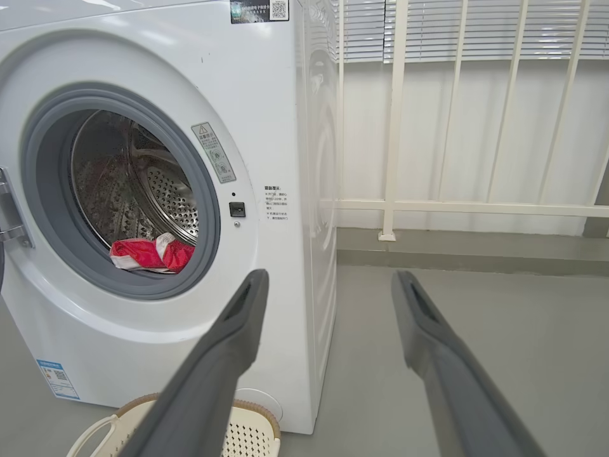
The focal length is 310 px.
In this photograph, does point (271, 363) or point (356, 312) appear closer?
point (271, 363)

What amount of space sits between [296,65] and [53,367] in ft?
2.429

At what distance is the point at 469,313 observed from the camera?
0.924 meters

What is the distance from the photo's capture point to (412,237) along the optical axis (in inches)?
51.74

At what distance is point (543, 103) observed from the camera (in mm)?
1066

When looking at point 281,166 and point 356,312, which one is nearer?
point 281,166

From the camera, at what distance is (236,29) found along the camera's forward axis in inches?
13.83

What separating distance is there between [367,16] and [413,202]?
2.301 ft

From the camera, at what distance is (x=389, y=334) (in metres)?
0.849

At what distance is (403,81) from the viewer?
112.6 centimetres

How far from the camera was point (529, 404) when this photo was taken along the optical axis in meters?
0.623

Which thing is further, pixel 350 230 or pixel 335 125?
pixel 350 230

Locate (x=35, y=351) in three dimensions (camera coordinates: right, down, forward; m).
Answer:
(-0.538, 0.246, 0.620)

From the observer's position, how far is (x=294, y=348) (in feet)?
1.626

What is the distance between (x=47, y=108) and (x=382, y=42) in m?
1.057

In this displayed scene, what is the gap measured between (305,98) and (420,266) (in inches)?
37.50

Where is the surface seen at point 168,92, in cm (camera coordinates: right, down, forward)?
(-17.6, -17.6, 40.3)
